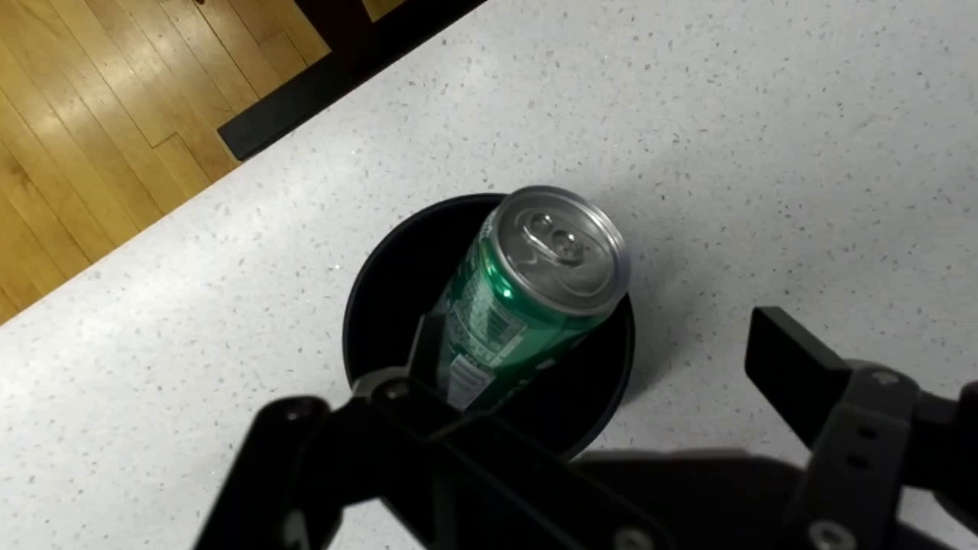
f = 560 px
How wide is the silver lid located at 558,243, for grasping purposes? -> 5.0 centimeters.
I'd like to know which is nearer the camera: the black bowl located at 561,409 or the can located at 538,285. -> The can.
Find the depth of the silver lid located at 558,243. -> 18.1 centimeters.
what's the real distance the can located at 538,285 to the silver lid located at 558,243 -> 1.8 centimeters.
